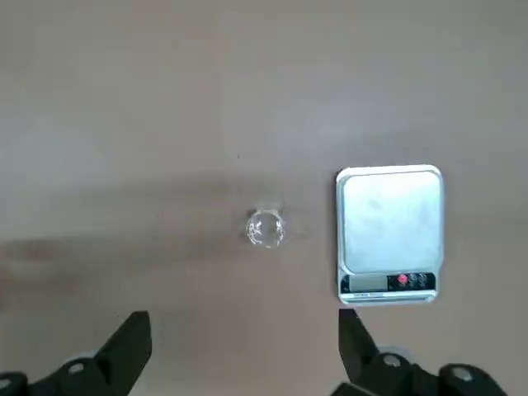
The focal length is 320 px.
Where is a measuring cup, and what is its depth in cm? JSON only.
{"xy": [266, 228], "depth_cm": 47.9}
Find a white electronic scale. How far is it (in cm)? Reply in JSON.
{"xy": [389, 233], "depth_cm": 44.2}
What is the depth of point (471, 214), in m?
0.470
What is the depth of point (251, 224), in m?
0.477
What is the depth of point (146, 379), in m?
0.509
